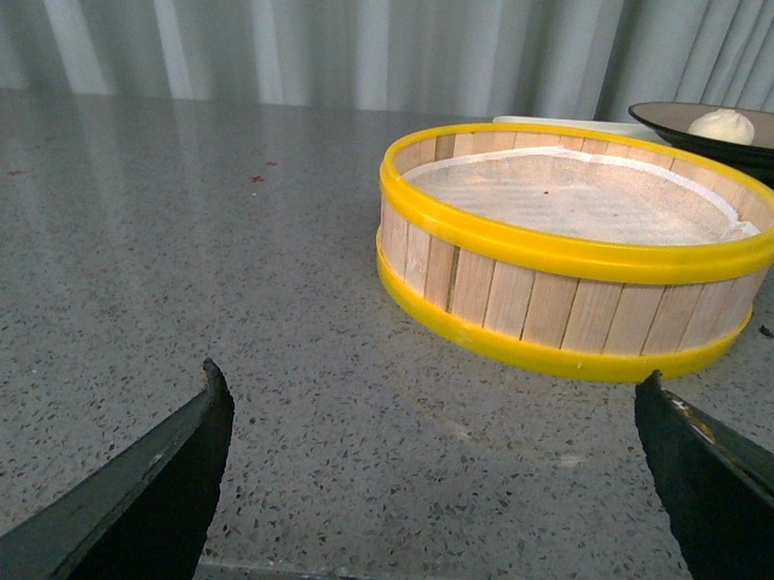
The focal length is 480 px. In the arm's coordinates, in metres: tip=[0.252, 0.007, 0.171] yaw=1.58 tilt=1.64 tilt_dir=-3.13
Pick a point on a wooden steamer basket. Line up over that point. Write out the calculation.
Wooden steamer basket: pixel (536, 301)
Spot straight below the gripper: below the image
Gap right in the image ≈ 0.056 m
Gap up in the image ≈ 0.104 m
Image right, in the arm's axes = (cos(yaw), sin(yaw)) = (cos(1.58), sin(1.58)) = (-0.009, 1.000)
Image up, in the arm's axes = (-sin(yaw), cos(yaw)) = (-1.000, -0.009)
Move = gap right × image right + gap up × image up = 0.056 × (-0.009, 1.000) + 0.104 × (-1.000, -0.009) = (-0.105, 0.055) m
New position = tip + move = (0.252, 0.007) + (-0.105, 0.055) = (0.147, 0.062) m
Distance to move = √((-0.105)² + 0.055²) = 0.119 m
Lined up to begin with (within 0.02 m)? 0.119 ≥ 0.02, so no
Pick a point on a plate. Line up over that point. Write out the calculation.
Plate: pixel (740, 156)
Spot straight below the gripper: below the image
Gap right in the image ≈ 0.244 m
Gap up in the image ≈ 0.270 m
Image right, in the arm's axes = (cos(yaw), sin(yaw)) = (cos(1.58), sin(1.58)) = (-0.009, 1.000)
Image up, in the arm's axes = (-sin(yaw), cos(yaw)) = (-1.000, -0.009)
Move = gap right × image right + gap up × image up = 0.244 × (-0.009, 1.000) + 0.270 × (-1.000, -0.009) = (-0.272, 0.242) m
New position = tip + move = (0.252, 0.007) + (-0.272, 0.242) = (-0.020, 0.249) m
Distance to move = √((-0.272)² + 0.242²) = 0.364 m
Lined up to begin with (within 0.02 m)? 0.364 ≥ 0.02, so no
